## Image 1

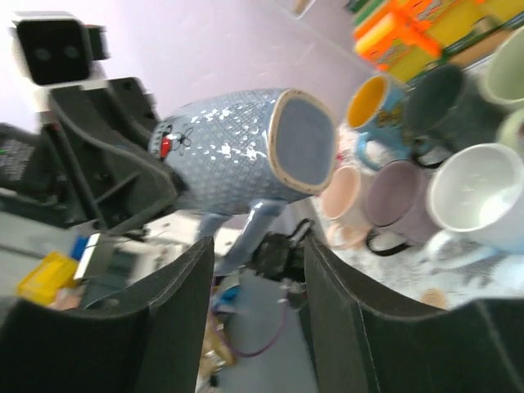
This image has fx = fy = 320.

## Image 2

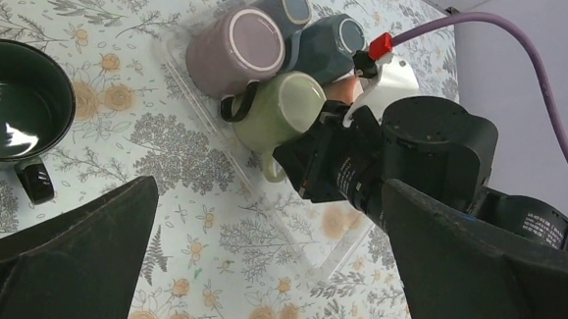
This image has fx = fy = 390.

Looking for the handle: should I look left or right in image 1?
Right
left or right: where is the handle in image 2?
Left
